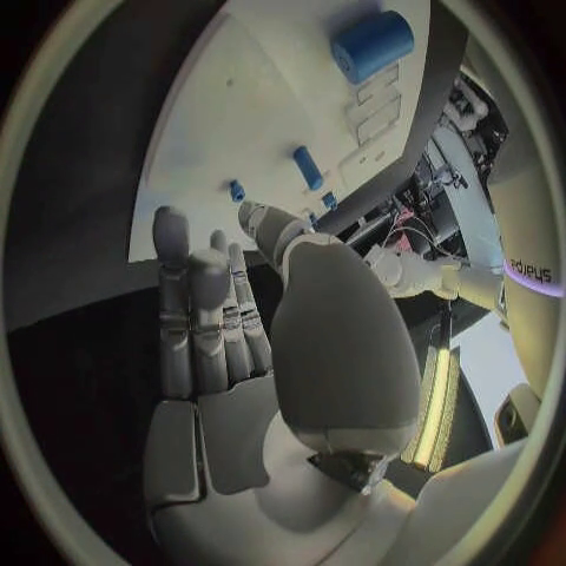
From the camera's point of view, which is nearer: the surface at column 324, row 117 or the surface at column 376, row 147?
the surface at column 324, row 117
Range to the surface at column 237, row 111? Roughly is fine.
0.09 meters
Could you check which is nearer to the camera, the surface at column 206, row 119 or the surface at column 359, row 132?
the surface at column 206, row 119
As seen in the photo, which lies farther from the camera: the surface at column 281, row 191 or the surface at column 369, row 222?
the surface at column 369, row 222
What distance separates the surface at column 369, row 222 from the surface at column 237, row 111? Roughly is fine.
1.87 meters
